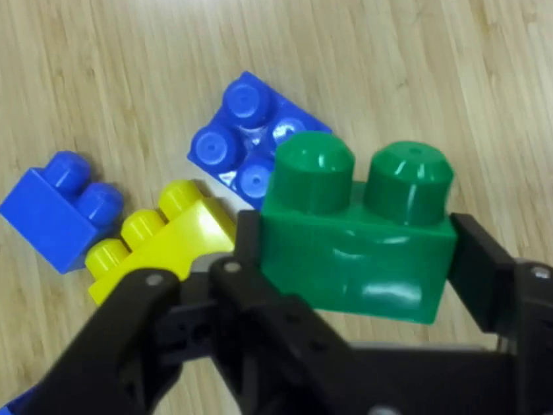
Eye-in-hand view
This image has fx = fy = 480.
Using the usual image convention with the origin at the top-left corner, which has a greater row index: the square blue block at (62, 214) or the blue brick at (258, 119)?
[A] the square blue block
[B] the blue brick
[A]
Which edge of the image, left or right, should be trimmed inward to remove the square blue block at (62, 214) while keeping the blue brick at (258, 119)?
[A] right
[B] left
[B]
With the gripper at the image centre, which of its sides is more likely to bump the square blue block at (62, 214), left or right?
[A] right
[B] left
[B]
Suppose the blue brick at (258, 119) stays put and the green block at (358, 237) gets nudged away from it. Seen from the camera, does the green block at (358, 237) slide left or right?
[A] left
[B] right
[B]
If the camera's view of one object were obstructed by the other after lining them up, which would be doing the obstructing, the green block at (358, 237) or the square blue block at (62, 214)?
[A] the square blue block
[B] the green block
[B]
